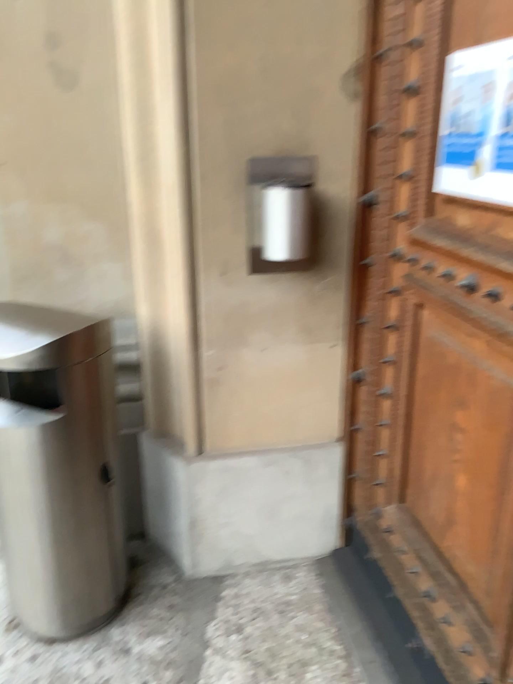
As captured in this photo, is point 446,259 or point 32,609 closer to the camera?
point 446,259

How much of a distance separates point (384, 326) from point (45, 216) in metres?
1.22

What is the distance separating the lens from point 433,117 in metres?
1.34

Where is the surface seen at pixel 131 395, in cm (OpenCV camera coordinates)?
(-46, 23, 212)

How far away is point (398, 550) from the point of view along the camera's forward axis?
5.35 feet

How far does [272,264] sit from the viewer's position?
1.78 m

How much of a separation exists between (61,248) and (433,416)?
137cm

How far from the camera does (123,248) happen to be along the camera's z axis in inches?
81.0

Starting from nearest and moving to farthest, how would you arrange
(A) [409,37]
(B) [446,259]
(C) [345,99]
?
1. (B) [446,259]
2. (A) [409,37]
3. (C) [345,99]

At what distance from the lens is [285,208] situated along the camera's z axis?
159 centimetres

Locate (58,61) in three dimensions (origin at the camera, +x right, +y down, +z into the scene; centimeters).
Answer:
(-63, -88, 183)

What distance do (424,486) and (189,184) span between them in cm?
108

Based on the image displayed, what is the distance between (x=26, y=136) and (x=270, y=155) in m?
0.83

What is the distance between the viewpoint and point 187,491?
1978 millimetres

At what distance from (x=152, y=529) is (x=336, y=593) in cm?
74

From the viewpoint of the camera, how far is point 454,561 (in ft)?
4.48

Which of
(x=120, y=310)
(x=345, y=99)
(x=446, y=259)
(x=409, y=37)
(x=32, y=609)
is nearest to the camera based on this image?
(x=446, y=259)

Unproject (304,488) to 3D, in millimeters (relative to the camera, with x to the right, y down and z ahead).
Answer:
(179, 563, 2066)

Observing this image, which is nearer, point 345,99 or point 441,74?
point 441,74

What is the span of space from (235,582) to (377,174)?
1490mm

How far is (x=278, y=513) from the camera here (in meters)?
2.08

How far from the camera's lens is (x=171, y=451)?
2.03m
